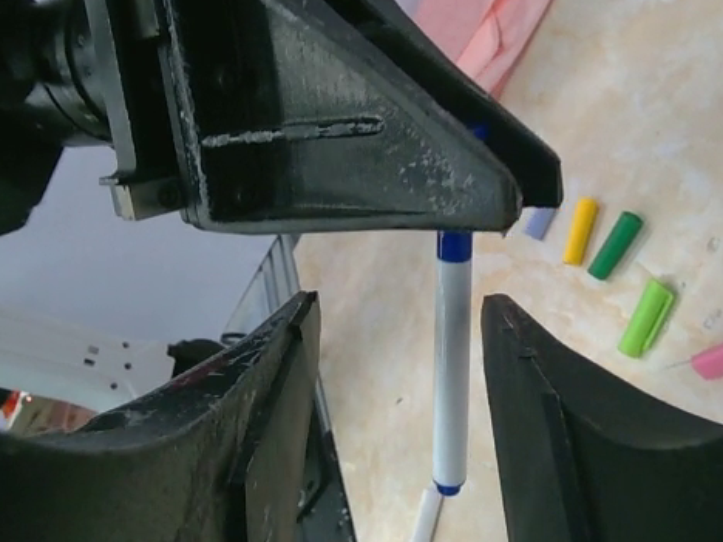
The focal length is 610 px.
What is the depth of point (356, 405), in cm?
53.2
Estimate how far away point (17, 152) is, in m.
0.23
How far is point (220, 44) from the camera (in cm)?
15.0
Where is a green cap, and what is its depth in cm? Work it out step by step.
Position in the image: (627, 226)
Opposite edges: (597, 276), (635, 214)
Apparent size = sqrt((635 - 597)^2 + (276 - 214)^2) = 73 px
Physical size: about 4.1 cm
Depth = focal length * physical size / apparent size = 610 * 4.1 / 73 = 34.3 cm
